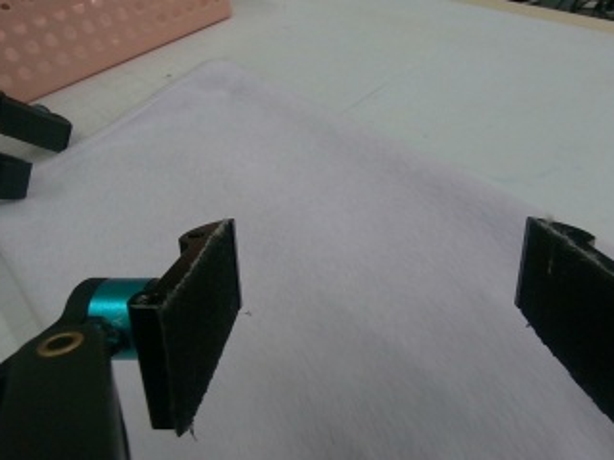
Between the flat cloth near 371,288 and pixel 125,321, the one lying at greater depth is the flat cloth near 371,288.
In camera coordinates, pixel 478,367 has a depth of 6.1 inches.
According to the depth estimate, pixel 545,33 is 12.7 inches from the camera.
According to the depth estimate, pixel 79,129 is 12.5 inches from the camera.
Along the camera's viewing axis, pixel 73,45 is 13.9 inches out.
